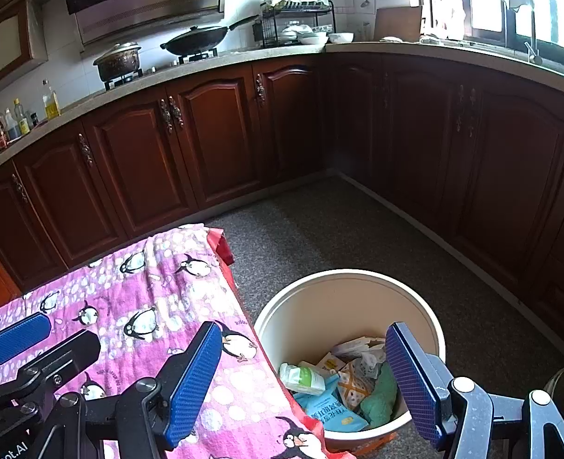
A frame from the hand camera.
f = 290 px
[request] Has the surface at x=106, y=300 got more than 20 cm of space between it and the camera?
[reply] Yes
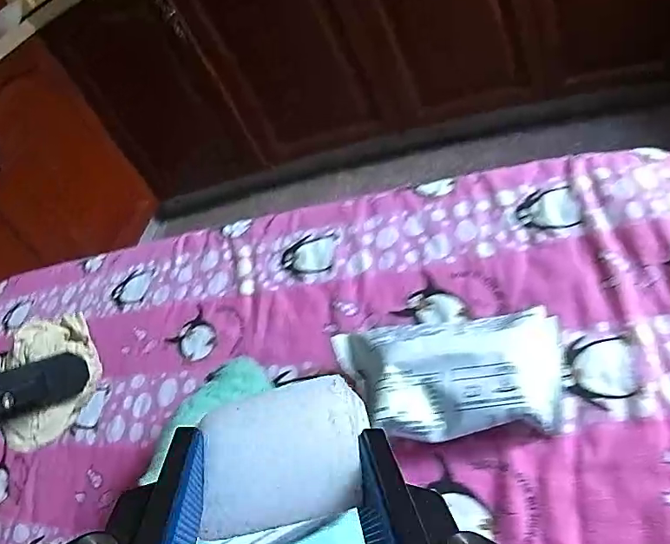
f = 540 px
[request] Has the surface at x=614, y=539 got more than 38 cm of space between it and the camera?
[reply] No
